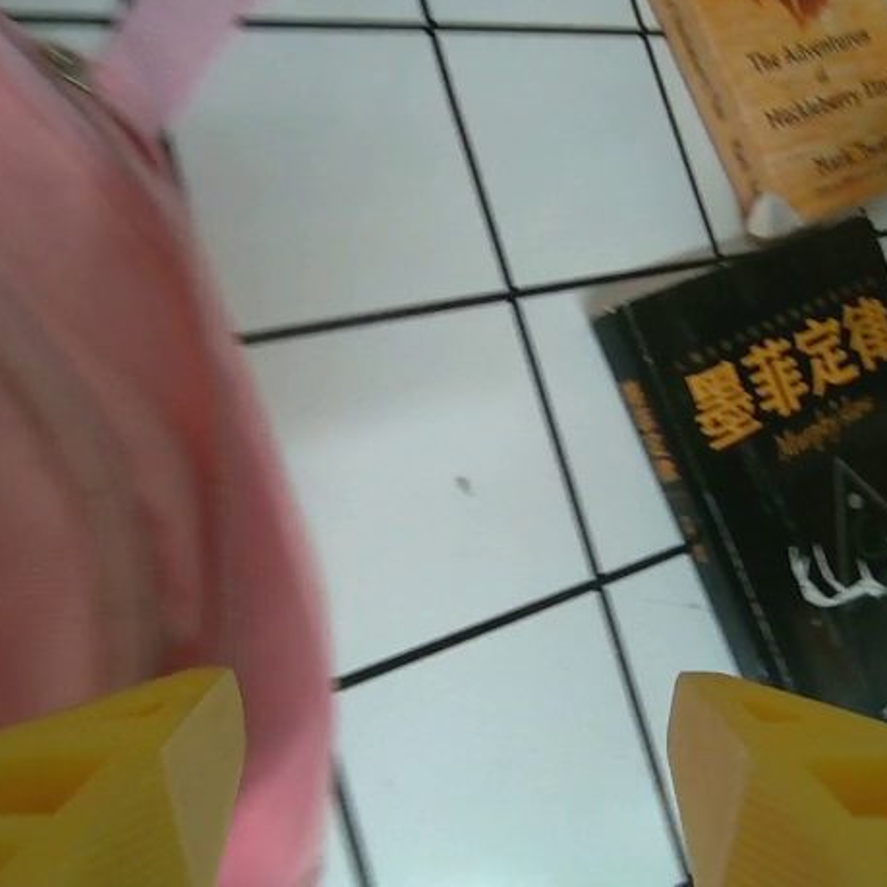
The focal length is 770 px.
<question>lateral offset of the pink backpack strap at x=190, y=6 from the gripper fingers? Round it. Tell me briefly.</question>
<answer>Best guess: 0.08 meters to the left.</answer>
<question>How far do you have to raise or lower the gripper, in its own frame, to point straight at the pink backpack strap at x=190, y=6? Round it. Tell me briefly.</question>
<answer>It's 0.08 meters up in the gripper's frame.</answer>
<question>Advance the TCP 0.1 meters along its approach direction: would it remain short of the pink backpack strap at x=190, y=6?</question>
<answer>Yes</answer>
